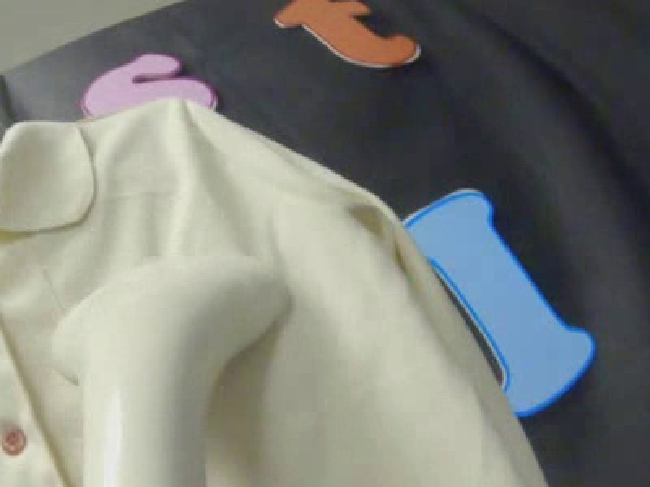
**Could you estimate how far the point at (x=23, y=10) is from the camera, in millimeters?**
1645mm

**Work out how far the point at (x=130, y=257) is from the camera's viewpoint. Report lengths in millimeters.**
265mm

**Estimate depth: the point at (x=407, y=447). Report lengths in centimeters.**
20.5cm

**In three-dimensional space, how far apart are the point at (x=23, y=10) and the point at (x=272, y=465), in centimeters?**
214.1cm

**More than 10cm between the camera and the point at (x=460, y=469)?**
Yes

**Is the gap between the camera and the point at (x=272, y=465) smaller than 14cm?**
No

